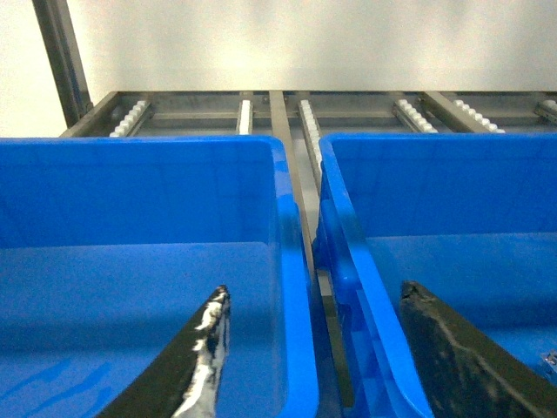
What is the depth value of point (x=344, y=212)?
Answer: Approximately 30.1 centimeters
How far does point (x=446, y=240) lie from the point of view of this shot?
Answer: Approximately 50.5 centimeters
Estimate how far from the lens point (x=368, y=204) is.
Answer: Approximately 46.4 centimeters
